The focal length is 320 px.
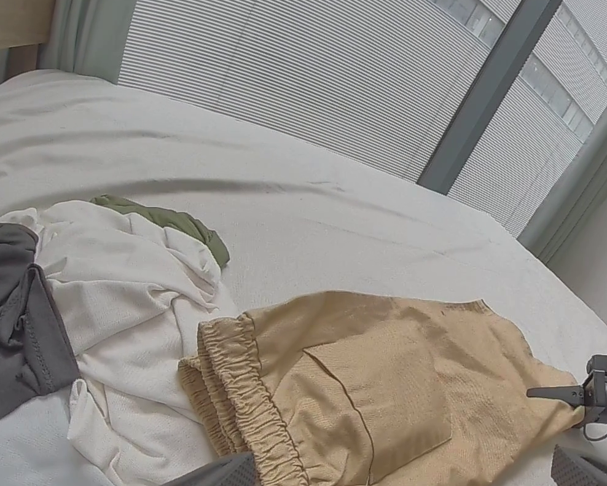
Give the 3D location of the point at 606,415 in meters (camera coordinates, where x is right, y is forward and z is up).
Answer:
(0.358, 0.232, -0.204)

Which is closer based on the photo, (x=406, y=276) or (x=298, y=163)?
(x=406, y=276)

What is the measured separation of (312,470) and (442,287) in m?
0.427

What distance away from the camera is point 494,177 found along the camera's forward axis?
1.405 metres

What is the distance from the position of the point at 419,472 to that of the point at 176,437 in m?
0.171

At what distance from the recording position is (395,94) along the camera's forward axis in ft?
4.061

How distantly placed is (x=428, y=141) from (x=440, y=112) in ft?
0.465

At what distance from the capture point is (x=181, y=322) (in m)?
0.226

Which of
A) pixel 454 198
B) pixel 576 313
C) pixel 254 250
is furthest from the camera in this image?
pixel 454 198

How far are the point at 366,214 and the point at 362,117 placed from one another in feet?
2.459

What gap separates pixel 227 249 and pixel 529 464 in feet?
1.365

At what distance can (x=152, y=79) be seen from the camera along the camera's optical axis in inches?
41.12

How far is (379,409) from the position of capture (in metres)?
0.197

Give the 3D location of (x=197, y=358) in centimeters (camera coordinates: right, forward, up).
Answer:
(-6.9, 19.6, -7.0)

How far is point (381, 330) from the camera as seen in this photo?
0.990 ft

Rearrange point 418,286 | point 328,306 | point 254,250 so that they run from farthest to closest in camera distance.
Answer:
1. point 418,286
2. point 254,250
3. point 328,306

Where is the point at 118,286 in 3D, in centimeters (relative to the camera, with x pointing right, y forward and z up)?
(-12.8, 21.3, -2.6)

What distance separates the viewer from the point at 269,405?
0.174 meters

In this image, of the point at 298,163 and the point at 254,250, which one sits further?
the point at 298,163

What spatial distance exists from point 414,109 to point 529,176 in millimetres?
766

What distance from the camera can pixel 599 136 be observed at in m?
1.201

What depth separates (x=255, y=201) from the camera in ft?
1.734
